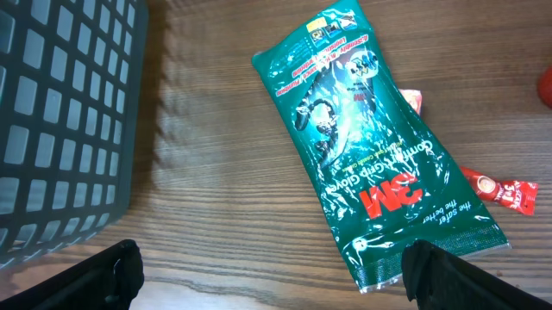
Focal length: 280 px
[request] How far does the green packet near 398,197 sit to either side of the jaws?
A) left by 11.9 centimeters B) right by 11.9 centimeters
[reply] B
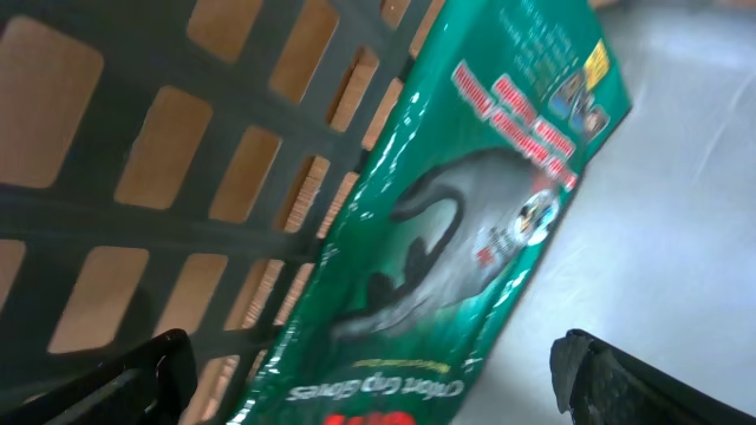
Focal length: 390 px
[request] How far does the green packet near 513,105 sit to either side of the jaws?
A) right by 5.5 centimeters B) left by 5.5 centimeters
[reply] A
